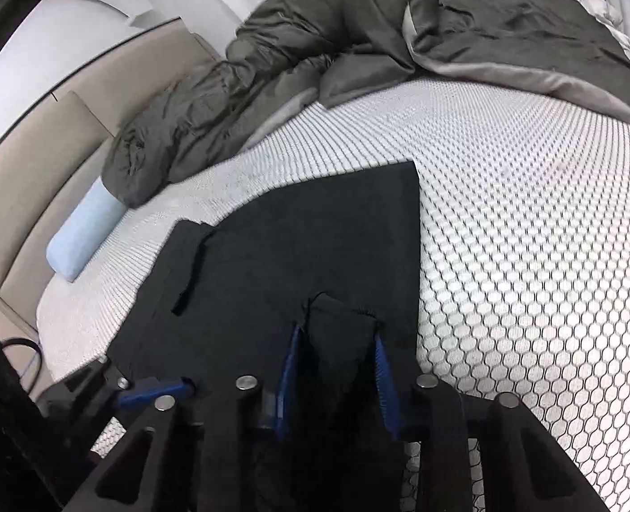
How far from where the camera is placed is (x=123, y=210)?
2.476 feet

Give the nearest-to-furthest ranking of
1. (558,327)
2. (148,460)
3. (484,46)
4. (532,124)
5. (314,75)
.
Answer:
(148,460)
(558,327)
(532,124)
(484,46)
(314,75)

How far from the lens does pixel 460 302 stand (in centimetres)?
15.3

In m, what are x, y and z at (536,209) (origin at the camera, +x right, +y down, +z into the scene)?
(0.170, -0.037, 0.162)

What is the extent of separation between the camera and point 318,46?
488 mm

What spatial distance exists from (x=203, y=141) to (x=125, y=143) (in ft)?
1.574

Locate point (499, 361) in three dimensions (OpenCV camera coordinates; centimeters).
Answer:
(10.3, 5.9, 12.2)

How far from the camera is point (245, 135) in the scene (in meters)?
0.518

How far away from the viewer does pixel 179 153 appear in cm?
57.6

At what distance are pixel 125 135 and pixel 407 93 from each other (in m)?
0.931

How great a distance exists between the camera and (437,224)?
0.194 meters

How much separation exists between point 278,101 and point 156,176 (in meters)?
0.376

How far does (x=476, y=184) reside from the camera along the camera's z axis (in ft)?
0.662

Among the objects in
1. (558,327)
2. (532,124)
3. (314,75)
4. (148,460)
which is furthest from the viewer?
(314,75)

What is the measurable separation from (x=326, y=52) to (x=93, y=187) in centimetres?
88.2

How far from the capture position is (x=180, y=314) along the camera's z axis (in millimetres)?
216

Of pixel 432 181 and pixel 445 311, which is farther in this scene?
pixel 432 181

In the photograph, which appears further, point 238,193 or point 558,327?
point 238,193

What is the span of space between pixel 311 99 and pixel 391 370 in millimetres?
554

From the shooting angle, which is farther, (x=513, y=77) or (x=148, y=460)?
(x=513, y=77)

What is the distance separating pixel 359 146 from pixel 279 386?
29.3 centimetres

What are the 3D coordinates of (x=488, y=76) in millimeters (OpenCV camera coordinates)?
(255, -271, 288)

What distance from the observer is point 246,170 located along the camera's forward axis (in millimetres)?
425
